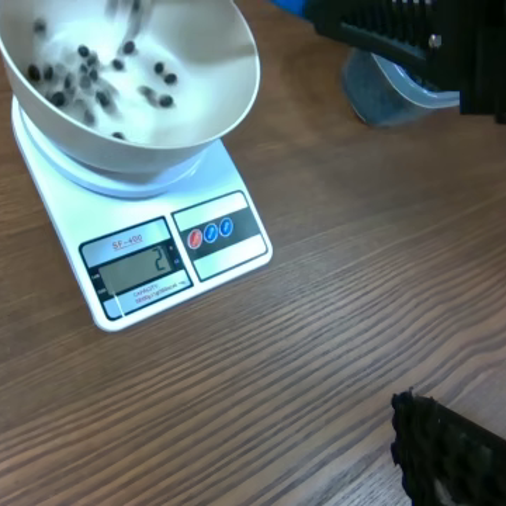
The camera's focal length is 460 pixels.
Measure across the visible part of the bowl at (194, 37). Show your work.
Actual size ≈ 15.1 cm
Edges: (11, 86), (257, 86)
Size in the image = 257 − 11 = 246 px
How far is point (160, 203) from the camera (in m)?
0.333
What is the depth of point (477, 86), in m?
0.186
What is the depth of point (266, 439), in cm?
32.9
